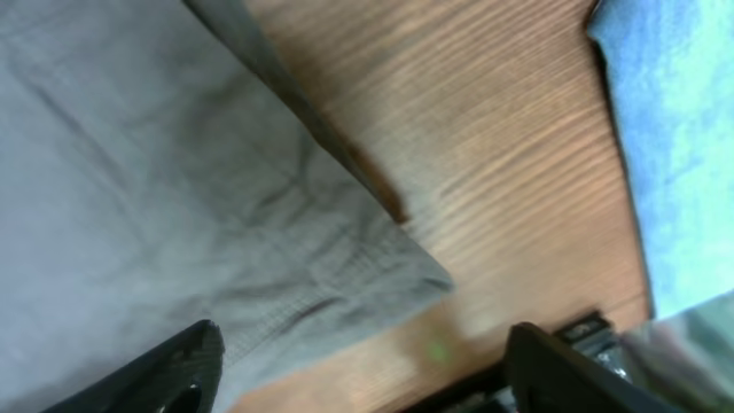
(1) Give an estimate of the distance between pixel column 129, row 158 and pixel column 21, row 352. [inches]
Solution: around 6.3 in
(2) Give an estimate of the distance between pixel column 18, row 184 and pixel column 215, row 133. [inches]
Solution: around 3.9 in
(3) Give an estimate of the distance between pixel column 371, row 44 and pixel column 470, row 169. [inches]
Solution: around 3.9 in
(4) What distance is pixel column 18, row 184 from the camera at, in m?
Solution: around 0.184 m
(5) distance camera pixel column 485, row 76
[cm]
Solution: around 20.5 cm
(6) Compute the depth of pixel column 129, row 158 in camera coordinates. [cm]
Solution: around 18.6 cm
